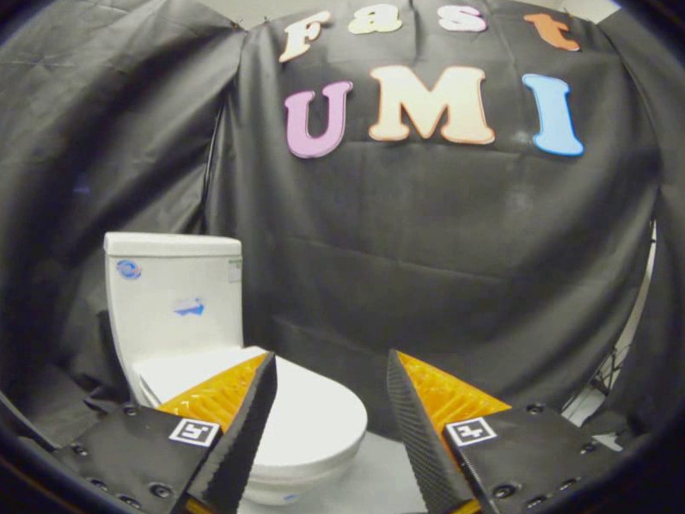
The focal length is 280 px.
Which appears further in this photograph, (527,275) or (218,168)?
(218,168)

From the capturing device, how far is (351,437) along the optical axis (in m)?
0.323

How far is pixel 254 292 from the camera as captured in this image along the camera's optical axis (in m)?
1.089

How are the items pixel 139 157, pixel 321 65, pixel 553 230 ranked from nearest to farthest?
pixel 553 230, pixel 139 157, pixel 321 65

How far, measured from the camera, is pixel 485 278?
0.680m

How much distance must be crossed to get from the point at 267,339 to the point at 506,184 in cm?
105.7

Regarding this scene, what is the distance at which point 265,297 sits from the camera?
1.065 metres

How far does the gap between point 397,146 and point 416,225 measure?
0.887 ft

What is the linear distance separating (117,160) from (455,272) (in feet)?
3.738

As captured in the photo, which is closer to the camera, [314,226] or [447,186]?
[447,186]

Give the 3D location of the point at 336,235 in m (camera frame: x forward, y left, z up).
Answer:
(0.879, 0.019, 0.075)

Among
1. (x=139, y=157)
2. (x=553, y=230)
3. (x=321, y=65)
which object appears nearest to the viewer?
(x=553, y=230)

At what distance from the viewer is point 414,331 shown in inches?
30.95

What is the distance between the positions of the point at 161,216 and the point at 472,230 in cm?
98.8

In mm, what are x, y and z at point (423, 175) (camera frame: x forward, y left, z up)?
(723, -223, 255)

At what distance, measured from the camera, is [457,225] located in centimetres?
70.0

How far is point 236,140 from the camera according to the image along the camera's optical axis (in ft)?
3.310

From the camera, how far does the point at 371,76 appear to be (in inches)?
29.19

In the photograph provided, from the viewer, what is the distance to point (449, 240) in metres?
0.713

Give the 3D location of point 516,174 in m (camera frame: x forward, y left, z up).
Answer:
(0.611, -0.458, 0.243)

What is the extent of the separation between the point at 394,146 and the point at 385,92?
0.707 ft

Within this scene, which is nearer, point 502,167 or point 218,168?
point 502,167

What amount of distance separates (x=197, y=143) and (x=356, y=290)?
85.9cm
